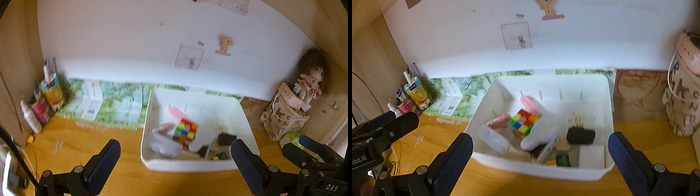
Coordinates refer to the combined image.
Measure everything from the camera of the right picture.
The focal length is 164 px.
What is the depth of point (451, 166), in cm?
7.2
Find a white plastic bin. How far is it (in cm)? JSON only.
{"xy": [607, 90], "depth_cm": 35.3}
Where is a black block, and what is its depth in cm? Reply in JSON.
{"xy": [580, 136], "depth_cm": 31.7}
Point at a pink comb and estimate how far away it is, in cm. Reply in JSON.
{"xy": [531, 103], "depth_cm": 45.2}
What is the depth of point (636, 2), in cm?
26.0
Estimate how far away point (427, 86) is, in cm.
59.1
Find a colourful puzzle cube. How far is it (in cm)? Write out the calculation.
Position in the image: (524, 121)
Endpoints: (514, 133), (529, 112)
Apparent size = sqrt((529 - 514)^2 + (133 - 112)^2) = 26 px
Physical size ≈ 6.2 cm
Distance from the camera = focal length * physical size / apparent size = 164 * 6.2 / 26 = 39.1 cm
